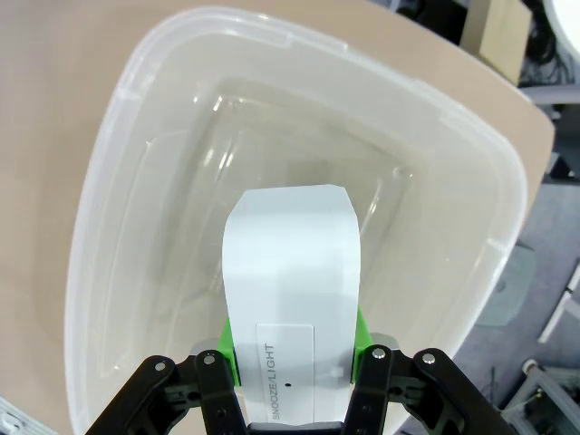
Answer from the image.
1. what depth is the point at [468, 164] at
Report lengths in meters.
0.16 meters
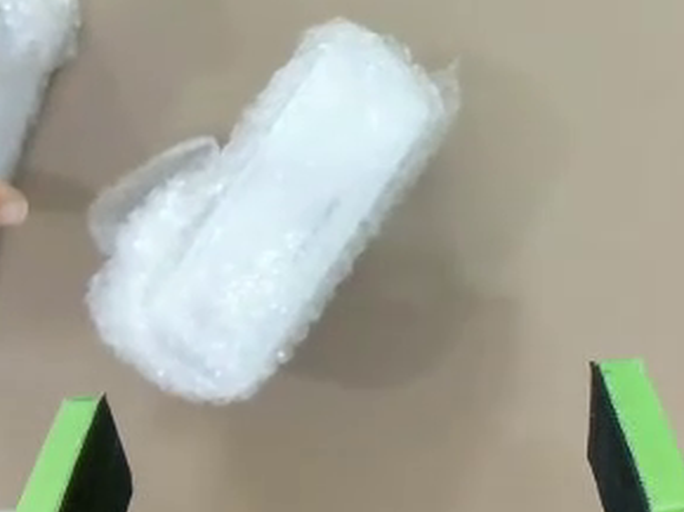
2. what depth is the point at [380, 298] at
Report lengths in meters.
0.39 meters
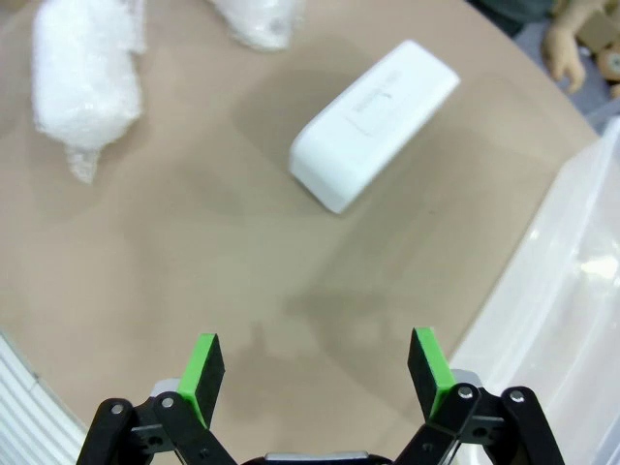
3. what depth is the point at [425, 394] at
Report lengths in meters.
0.11 meters
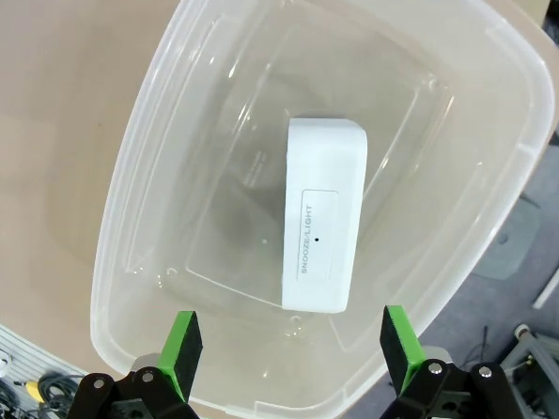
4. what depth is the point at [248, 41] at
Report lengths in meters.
0.23 meters
